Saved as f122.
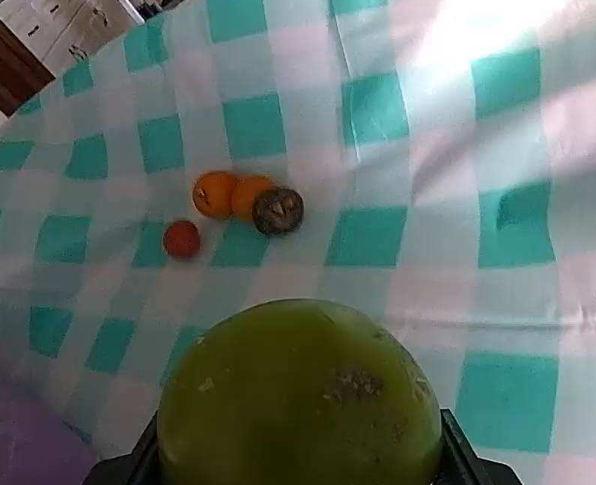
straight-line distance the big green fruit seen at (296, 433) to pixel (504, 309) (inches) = 8.3
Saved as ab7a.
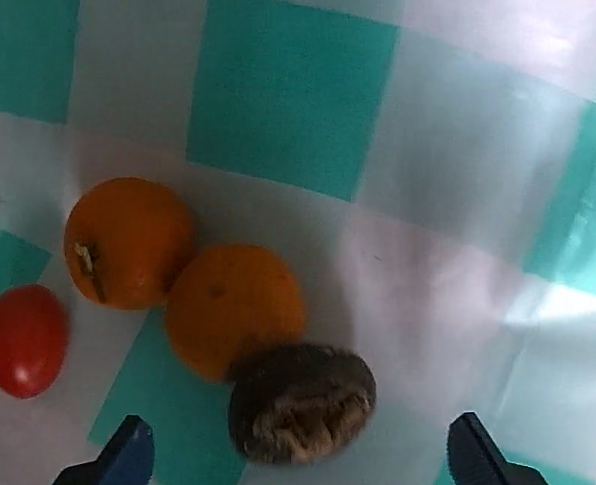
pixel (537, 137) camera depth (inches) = 4.5
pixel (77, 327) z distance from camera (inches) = 6.1
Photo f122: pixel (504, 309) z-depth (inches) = 9.8
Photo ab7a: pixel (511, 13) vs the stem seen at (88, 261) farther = stem seen at (88, 261)
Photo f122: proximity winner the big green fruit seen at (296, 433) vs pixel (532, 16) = big green fruit seen at (296, 433)
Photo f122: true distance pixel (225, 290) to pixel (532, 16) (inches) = 12.5
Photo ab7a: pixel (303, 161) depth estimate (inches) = 5.5
